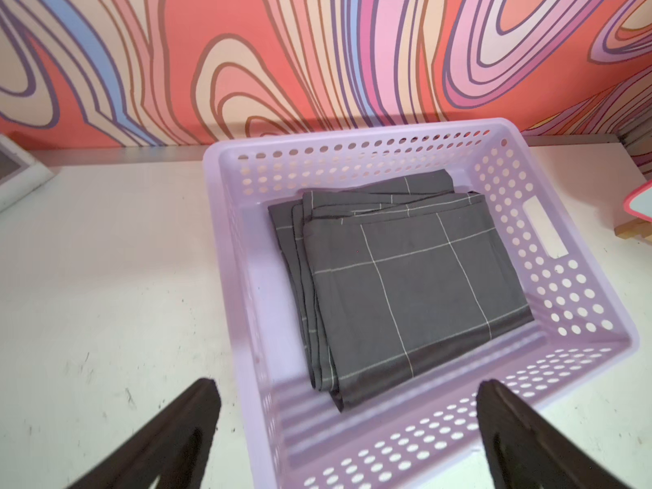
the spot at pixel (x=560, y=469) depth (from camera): 0.06 metres
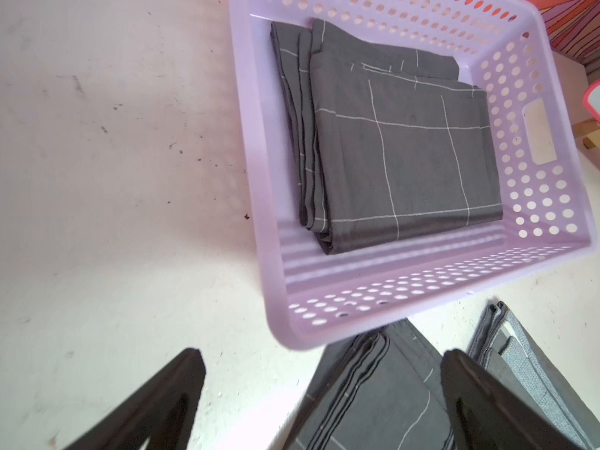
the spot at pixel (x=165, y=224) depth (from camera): 0.18 metres
